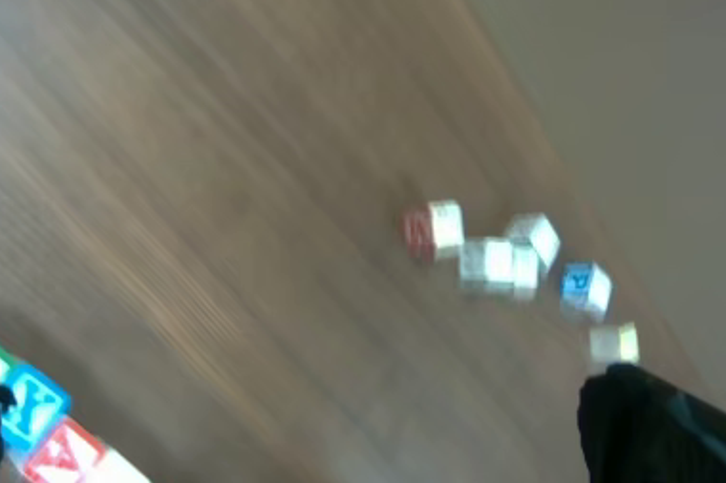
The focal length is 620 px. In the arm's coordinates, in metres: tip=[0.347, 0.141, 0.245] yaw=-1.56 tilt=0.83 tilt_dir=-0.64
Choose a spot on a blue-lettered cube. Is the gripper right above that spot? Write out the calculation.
Blue-lettered cube: at (35, 415)
Where the gripper would land: (14, 314)
Offset right in the picture ≈ 0.008 m
Offset up in the picture ≈ -0.043 m
Picture right, in the arm's axes = (cos(yaw), sin(yaw)) = (cos(-1.56), sin(-1.56)) = (0.011, -1.000)
Picture up, in the arm's axes = (-sin(yaw), cos(yaw)) = (1.000, 0.011)
Move = offset right × picture right + offset up × picture up = 0.008 × (0.011, -1.000) + (-0.043) × (1.000, 0.011) = (-0.043, -0.008) m
New position = tip + move = (0.347, 0.141) + (-0.043, -0.008) = (0.304, 0.133) m
Distance to move = √((-0.043)² + (-0.008)²) = 0.044 m
Lined up (within 0.02 m)? 0.044 ≥ 0.02, so no
